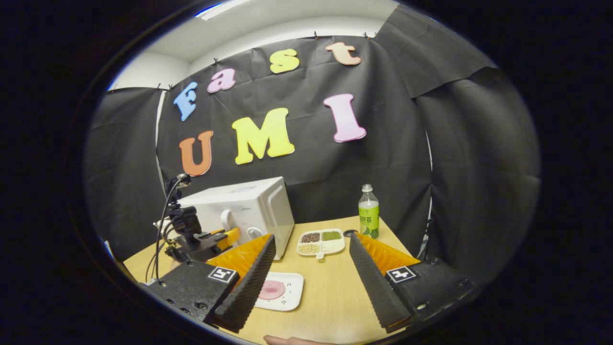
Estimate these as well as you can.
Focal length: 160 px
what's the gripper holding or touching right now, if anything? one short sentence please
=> the gripper is open and isn't holding anything.
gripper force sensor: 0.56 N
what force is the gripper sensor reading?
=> 0.56 N
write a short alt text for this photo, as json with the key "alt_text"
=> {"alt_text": "fisheye view of a table with a white microwave, a divided plate of food and a bottle, in front of a black curtain with colorful letters"}
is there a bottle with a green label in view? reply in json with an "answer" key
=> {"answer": "yes"}
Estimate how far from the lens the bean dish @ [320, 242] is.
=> 47.5 centimeters
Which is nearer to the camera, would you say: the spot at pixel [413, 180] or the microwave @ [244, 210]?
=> the microwave @ [244, 210]
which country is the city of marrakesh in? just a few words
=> morocco
